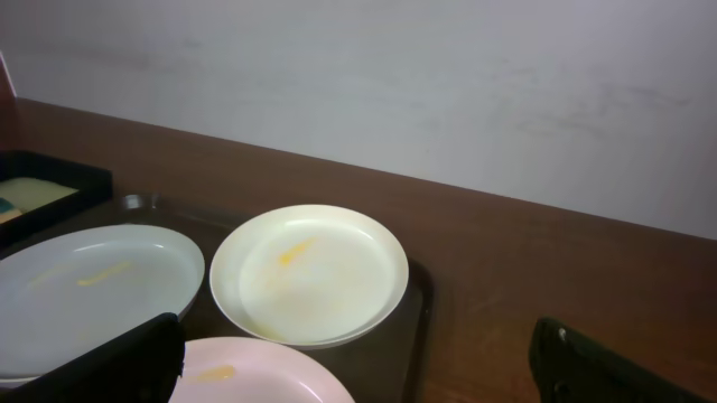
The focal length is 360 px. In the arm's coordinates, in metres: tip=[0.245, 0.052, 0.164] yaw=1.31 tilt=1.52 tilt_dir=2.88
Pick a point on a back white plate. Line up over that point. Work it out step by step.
Back white plate: at (310, 272)
Spot straight below the gripper: below the picture
Offset right in the picture: about -0.034 m
Offset up in the picture: about 0.225 m
Picture right, in the arm's axes = (cos(yaw), sin(yaw)) = (cos(1.31), sin(1.31)) = (0.258, 0.966)
Picture up, in the arm's axes = (-sin(yaw), cos(yaw)) = (-0.966, 0.258)
Move = offset right * picture right + offset up * picture up = -0.034 * (0.258, 0.966) + 0.225 * (-0.966, 0.258) = (-0.226, 0.025) m
Target = tip + move = (0.245, 0.052) + (-0.226, 0.025) = (0.019, 0.077) m
Distance to move = sqrt((-0.226)^2 + 0.025^2) = 0.227 m
Lined up already (within 0.02 m)? 0.227 >= 0.02, so no
